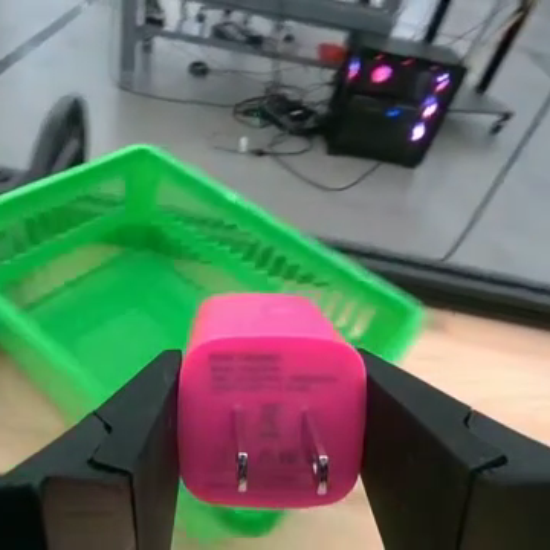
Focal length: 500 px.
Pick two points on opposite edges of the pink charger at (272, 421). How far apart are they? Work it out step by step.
Physical size ~ 4.3 cm
Endpoints: (272, 294), (272, 507)
Size in the image = 507 - 294 = 213 px
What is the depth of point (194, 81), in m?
2.693
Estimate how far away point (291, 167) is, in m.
2.143
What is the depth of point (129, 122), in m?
2.226
